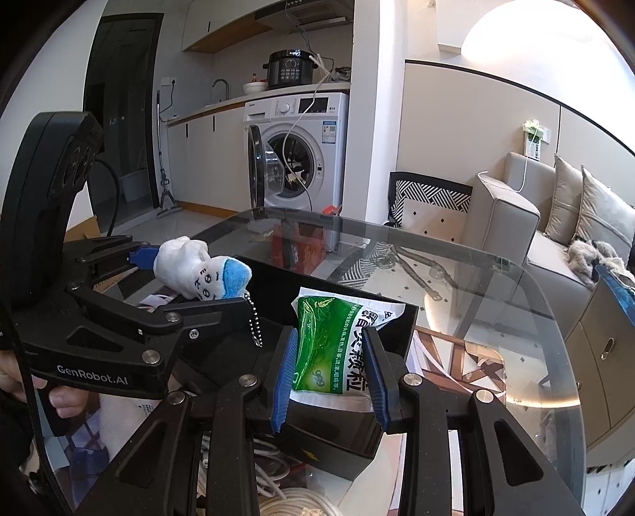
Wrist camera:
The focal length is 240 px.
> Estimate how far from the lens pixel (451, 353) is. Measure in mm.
I'd say 224 mm.
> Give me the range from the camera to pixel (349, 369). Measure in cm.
Roughly 10.6 cm.
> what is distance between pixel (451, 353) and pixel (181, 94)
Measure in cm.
About 267.1 cm.
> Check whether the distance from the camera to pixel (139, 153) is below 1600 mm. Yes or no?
No.
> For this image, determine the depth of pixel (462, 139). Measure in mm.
1145 mm or so.
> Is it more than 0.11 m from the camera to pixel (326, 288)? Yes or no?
Yes.
